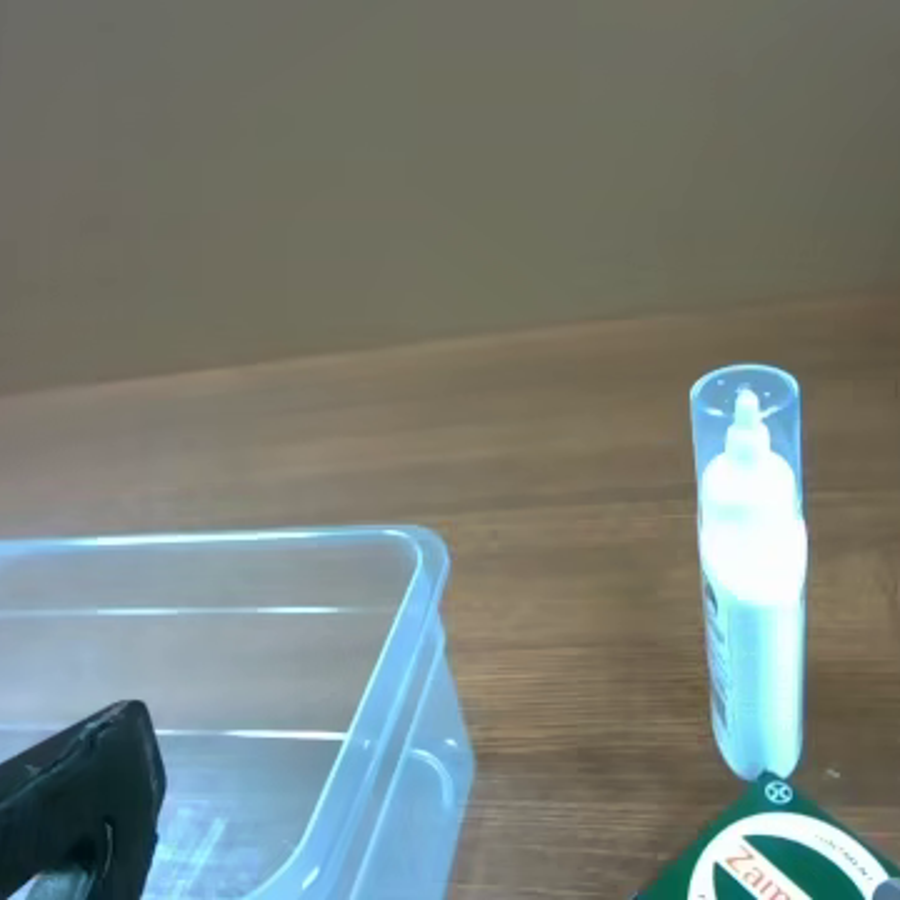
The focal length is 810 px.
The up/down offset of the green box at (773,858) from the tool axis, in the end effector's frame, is 12.4 centimetres down.
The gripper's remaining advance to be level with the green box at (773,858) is 8.4 centimetres.
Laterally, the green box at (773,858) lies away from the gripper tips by 5.6 centimetres to the right.
